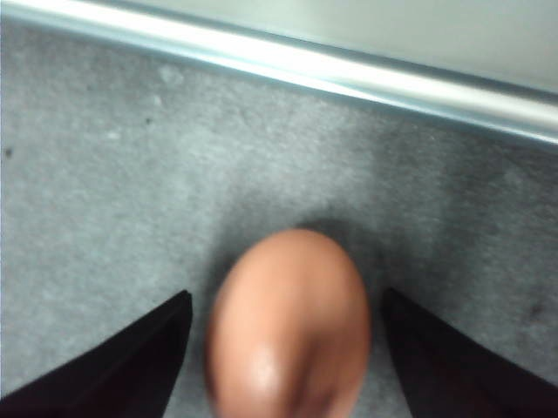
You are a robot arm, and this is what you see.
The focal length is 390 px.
I need the distance between the fingertips and the egg. [centimeters] Format: JSON
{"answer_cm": 3.2}
